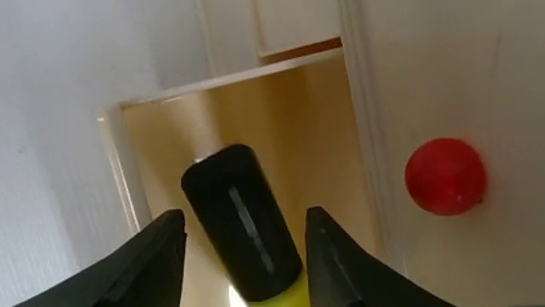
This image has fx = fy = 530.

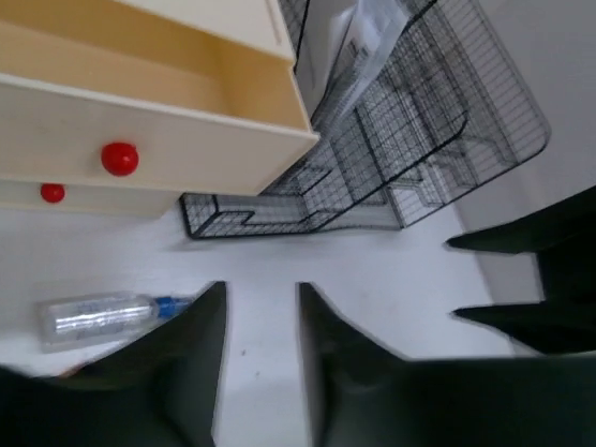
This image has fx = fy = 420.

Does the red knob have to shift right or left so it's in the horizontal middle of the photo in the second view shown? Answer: right
